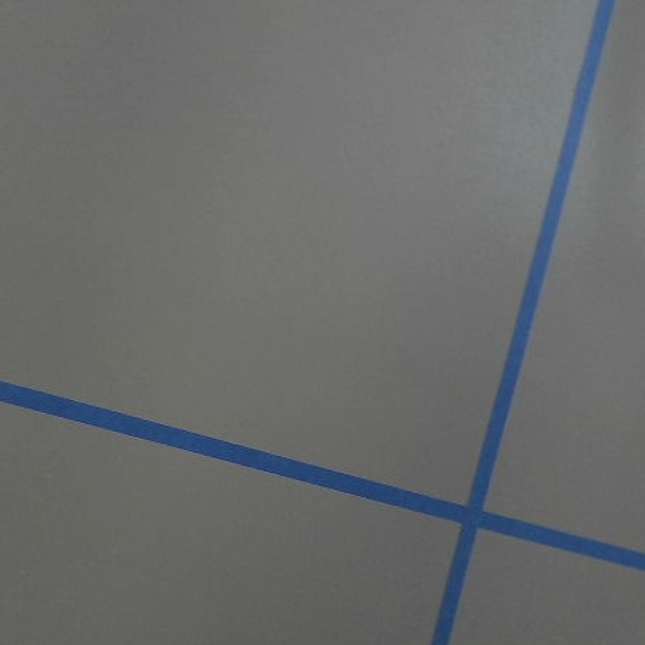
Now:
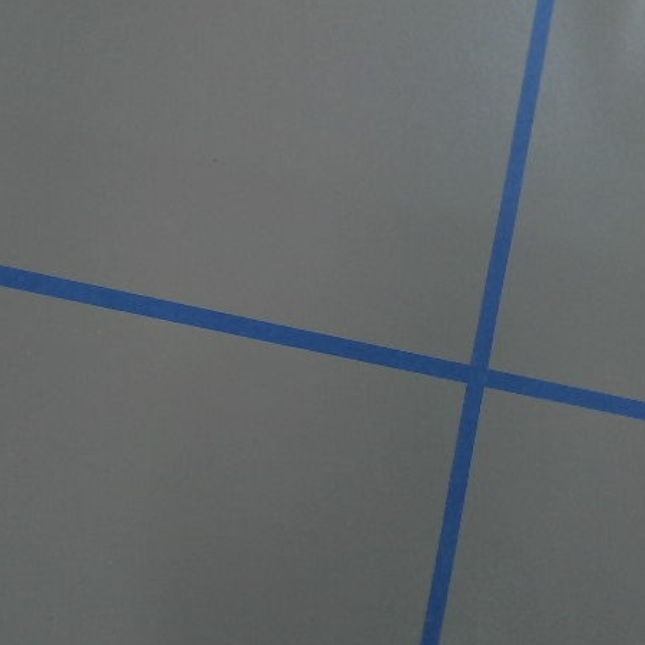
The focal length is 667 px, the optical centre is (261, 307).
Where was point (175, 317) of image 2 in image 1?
[192, 447]
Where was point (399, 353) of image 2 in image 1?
[400, 492]
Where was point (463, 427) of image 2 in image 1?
[455, 566]
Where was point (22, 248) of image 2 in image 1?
[52, 373]
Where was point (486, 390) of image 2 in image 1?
[479, 531]
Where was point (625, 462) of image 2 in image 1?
[604, 605]
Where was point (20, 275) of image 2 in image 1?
[48, 400]
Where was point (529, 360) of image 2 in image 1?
[522, 505]
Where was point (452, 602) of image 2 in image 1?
out of view
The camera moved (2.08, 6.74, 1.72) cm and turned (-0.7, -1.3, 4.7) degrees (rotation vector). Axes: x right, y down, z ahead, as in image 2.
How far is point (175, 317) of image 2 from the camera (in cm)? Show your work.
Same point in image 1: (192, 447)
Lens distortion: small
Without the rotation = (192, 447) rotated by (0.7, 1.3, -4.7) degrees = (219, 443)
Parallax in y = 443 - 317 = 126 px
Pixels from centre = 443 - 307 = 136 px
Depth = (focal length × move down - pixels from centre × move ahead) / parallax = (667 × 6.74 - 136 × 1.72) / 126 = (4495.58 - 233.92) / 126 = 4261.66 / 126 = 33.8 cm
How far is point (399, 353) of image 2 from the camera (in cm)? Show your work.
Same point in image 1: (400, 492)
Lens distortion: small
Without the rotation = (400, 492) rotated by (0.7, 1.3, -4.7) degrees = (430, 472)
Parallax in y = 472 - 353 = 119 px
Pixels from centre = 472 - 307 = 165 px
Depth = (focal length × move down - pixels from centre × move ahead) / parallax = (667 × 6.74 - 165 × 1.72) / 119 = (4495.58 - 283.8) / 119 = 4211.78 / 119 = 35.4 cm
